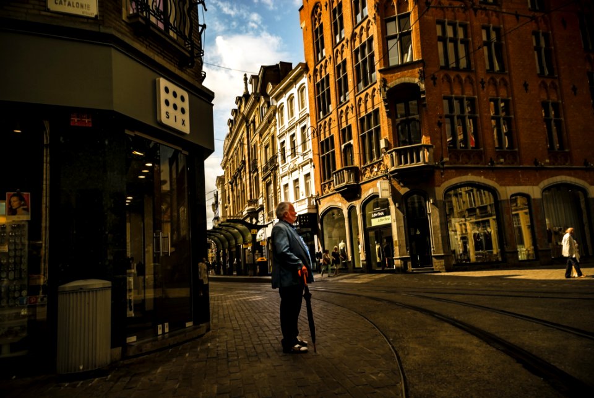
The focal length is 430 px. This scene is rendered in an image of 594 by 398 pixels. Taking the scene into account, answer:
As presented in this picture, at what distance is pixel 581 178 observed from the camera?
23812mm

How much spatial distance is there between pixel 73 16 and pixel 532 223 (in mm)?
22902

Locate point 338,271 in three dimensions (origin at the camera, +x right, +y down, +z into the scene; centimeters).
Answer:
(244, 430, 2561)

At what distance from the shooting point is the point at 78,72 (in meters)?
5.35

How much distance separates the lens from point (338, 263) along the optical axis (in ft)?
79.9

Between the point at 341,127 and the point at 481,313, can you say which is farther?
the point at 341,127

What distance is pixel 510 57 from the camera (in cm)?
2338

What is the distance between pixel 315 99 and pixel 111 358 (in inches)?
1027

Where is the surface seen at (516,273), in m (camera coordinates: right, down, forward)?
(8.54, 2.92, 16.80)

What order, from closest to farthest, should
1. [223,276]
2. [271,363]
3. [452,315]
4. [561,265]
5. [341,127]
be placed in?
1. [271,363]
2. [452,315]
3. [561,265]
4. [341,127]
5. [223,276]

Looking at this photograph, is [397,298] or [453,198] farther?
[453,198]

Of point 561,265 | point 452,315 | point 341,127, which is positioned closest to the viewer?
point 452,315

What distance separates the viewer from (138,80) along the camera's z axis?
5996 millimetres

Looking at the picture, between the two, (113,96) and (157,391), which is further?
(113,96)

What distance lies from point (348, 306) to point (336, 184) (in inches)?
677

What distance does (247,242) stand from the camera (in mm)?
34281

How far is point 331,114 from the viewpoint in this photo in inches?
1092

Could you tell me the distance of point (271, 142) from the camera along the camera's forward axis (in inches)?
1510

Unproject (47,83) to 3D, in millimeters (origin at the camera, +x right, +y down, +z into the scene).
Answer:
(-2975, -1382, 5152)

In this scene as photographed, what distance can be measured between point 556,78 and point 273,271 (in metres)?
25.4

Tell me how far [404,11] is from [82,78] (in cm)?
2059

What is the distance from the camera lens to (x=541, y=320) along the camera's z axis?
6.31 metres

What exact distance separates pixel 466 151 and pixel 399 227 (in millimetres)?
5159
